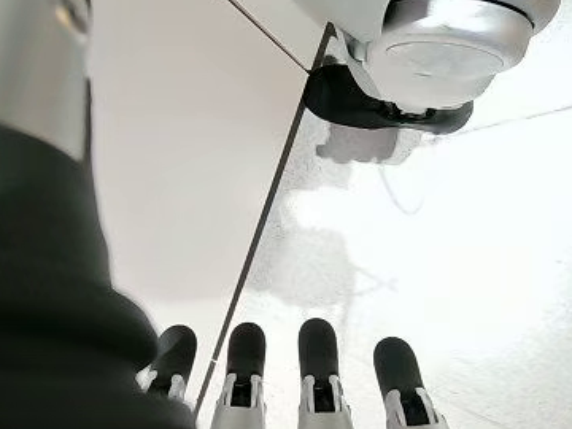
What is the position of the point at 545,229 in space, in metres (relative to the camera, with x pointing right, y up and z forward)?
(0.279, -0.018, 0.559)

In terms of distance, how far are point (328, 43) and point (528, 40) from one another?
278 millimetres

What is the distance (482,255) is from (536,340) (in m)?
0.108

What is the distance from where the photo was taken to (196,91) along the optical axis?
1.172ft

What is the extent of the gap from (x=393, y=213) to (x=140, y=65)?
0.381m

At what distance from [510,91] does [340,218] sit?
0.225 meters

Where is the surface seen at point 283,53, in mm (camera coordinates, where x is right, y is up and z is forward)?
(-3, 146, 467)

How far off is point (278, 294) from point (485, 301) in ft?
0.780

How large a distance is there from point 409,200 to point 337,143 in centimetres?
10.8

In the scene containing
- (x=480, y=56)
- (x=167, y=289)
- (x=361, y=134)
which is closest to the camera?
(x=480, y=56)

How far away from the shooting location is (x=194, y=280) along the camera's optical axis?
1.587 ft

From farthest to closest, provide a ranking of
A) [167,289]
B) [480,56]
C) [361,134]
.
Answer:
[361,134], [167,289], [480,56]

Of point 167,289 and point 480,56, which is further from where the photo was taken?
point 167,289

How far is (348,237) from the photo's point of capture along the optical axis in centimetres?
60.6

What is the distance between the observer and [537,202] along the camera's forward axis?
0.561 m

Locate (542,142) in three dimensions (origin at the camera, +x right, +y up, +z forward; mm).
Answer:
(273, 75, 560)

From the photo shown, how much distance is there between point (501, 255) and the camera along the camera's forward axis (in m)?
0.570

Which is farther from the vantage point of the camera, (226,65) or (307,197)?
(307,197)

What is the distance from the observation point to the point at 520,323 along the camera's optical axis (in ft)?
1.855

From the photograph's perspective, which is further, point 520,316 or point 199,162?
point 520,316

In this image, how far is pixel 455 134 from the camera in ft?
1.898

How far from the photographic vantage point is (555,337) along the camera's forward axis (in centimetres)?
55.6

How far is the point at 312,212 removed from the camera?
614mm
